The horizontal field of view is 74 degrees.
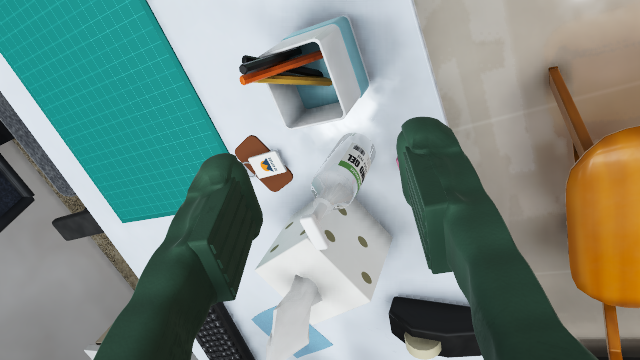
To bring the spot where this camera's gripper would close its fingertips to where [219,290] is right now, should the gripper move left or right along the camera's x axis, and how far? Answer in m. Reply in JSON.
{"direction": "left", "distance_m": 0.028}

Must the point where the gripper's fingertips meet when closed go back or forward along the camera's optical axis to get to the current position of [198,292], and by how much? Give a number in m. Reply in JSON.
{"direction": "back", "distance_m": 0.032}

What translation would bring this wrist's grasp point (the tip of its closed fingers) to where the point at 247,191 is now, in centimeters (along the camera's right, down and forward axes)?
(-2.4, 0.4, -0.3)

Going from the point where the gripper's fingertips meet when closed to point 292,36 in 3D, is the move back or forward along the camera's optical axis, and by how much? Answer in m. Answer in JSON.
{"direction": "forward", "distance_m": 0.327}

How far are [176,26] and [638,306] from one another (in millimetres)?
1033

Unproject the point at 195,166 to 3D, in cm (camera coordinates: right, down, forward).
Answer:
(-20.0, -2.2, 68.1)

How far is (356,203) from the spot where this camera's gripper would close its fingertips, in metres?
0.465

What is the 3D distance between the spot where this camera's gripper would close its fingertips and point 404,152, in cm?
2.8

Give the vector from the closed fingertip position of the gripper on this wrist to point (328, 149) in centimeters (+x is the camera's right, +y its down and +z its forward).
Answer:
(1.0, -4.1, 43.9)

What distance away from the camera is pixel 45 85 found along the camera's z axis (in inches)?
27.79

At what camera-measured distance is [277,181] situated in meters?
0.634

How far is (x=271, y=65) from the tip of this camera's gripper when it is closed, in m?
0.306

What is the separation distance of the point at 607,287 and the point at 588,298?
65.7 cm

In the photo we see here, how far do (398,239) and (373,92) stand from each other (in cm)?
22.5

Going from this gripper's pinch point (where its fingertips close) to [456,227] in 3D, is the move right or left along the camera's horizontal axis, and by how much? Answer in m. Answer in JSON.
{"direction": "right", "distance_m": 0.027}

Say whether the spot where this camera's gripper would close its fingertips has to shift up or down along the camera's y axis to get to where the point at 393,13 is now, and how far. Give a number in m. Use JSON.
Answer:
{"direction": "up", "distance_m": 0.176}

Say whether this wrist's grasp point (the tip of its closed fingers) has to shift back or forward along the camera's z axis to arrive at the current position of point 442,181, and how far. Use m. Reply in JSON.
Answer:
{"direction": "back", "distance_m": 0.033}

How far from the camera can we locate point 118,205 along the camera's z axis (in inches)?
32.17

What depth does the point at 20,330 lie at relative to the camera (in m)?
1.891

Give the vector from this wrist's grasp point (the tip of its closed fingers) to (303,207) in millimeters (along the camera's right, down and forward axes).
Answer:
(-27, 42, 509)
